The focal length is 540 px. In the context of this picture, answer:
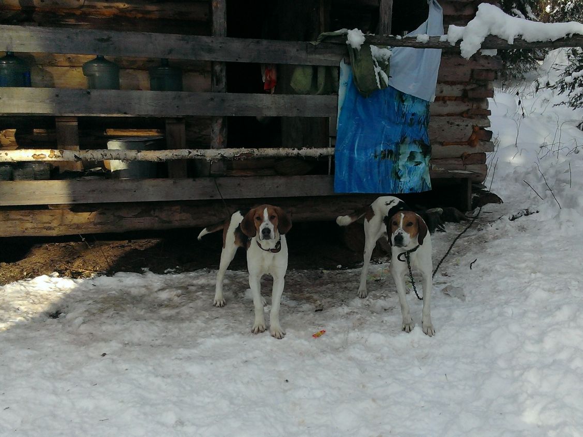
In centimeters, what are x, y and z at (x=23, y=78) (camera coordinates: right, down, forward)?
(-315, -165, 661)

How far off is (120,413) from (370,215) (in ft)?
10.8

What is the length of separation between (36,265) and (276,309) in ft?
11.0

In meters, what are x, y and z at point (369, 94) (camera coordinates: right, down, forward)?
(0.97, -1.53, 6.62)

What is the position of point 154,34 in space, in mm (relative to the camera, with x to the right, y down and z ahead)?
(-1475, -1991, 5970)

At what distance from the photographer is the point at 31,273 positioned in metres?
6.37

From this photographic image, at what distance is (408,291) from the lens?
5821 mm

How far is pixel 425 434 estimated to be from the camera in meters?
3.54

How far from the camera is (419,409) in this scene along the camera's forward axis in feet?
12.4

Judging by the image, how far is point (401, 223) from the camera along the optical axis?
478cm

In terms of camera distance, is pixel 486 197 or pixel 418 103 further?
pixel 486 197

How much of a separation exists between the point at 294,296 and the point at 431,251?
1634mm

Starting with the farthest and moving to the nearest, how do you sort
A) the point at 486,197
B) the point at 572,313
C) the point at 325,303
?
the point at 486,197
the point at 325,303
the point at 572,313

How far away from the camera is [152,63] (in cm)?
753

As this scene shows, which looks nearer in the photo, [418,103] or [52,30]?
[52,30]

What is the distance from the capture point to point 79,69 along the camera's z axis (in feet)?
24.2

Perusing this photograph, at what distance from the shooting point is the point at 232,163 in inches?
286

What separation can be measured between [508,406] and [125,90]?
225 inches

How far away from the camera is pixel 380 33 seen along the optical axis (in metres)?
6.89

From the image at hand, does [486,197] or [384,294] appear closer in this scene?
[384,294]

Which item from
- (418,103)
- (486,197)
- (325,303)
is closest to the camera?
(325,303)

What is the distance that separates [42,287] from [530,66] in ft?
49.6

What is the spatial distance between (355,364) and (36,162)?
443 cm
